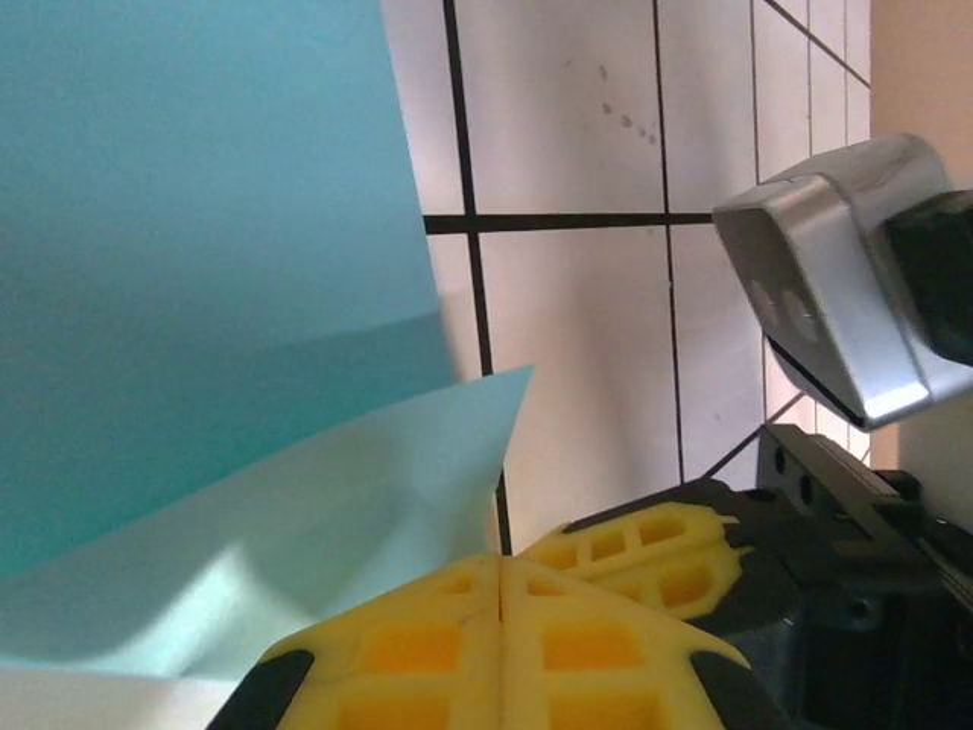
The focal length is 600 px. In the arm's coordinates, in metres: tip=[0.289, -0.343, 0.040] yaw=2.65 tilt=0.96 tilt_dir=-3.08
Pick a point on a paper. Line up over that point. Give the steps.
Paper: pixel (353, 513)
Where the gripper would land: (369, 549)
Offset right in the image ≈ -0.004 m
Offset up in the image ≈ 0.007 m
Image right, in the arm's axes = (cos(yaw), sin(yaw)) = (cos(2.65), sin(2.65)) = (-0.882, 0.472)
Image up, in the arm's axes = (-sin(yaw), cos(yaw)) = (-0.472, -0.882)
Move = offset right · image right + offset up · image up = -0.004 · (-0.882, 0.472) + 0.007 · (-0.472, -0.882) = (0.000, -0.008) m
Target = tip + move = (0.289, -0.343) + (0.000, -0.008) = (0.289, -0.351) m
Distance to move = √(0.000² + (-0.008)²) = 0.008 m
Lined up before the move (within 0.02 m)? 0.008 < 0.02, so yes
